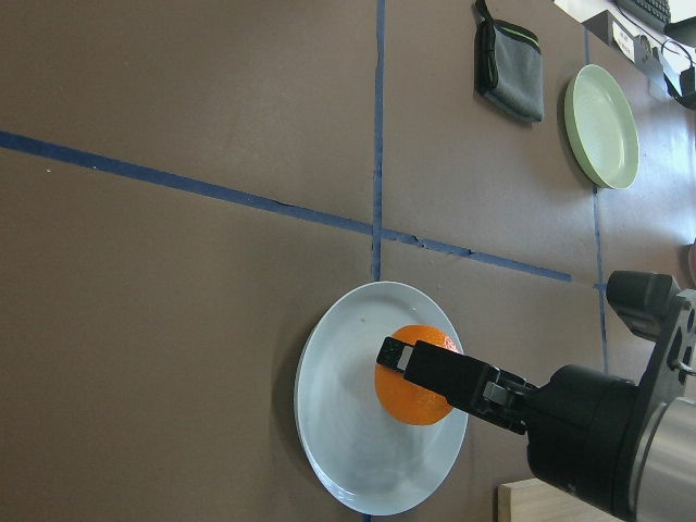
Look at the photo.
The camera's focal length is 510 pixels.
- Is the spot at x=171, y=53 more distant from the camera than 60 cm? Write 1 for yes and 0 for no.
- 0
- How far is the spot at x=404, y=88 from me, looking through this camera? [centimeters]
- Roughly 51.1 cm
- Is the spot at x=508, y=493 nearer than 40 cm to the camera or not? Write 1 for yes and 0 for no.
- 0
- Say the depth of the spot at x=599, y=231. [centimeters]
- Roughly 71.8 cm
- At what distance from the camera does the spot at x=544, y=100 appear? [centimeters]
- Roughly 67.5 cm
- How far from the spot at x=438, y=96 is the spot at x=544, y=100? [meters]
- Roughly 0.214 m
